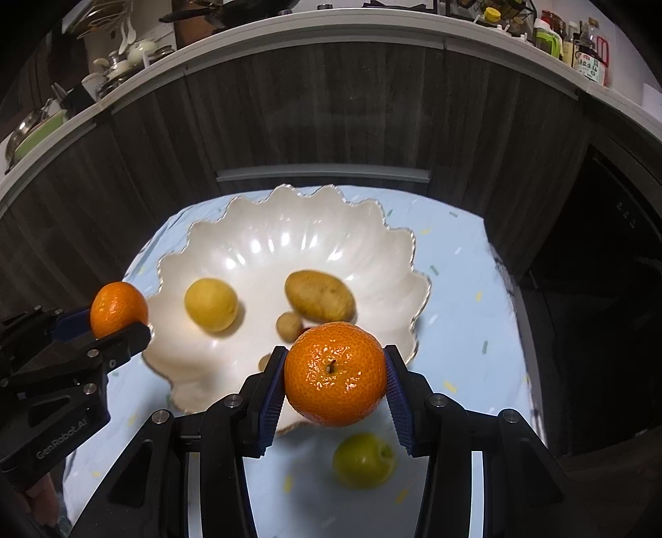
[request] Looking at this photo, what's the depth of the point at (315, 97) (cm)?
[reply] Close to 43.9 cm.
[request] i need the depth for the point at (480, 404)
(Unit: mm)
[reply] It's about 193 mm away.
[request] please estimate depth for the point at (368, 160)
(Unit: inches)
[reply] Around 21.8 in.
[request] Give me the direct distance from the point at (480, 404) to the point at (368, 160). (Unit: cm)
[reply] Looks like 54.8 cm.
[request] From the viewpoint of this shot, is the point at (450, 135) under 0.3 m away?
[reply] nope
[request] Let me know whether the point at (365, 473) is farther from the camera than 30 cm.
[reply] nope
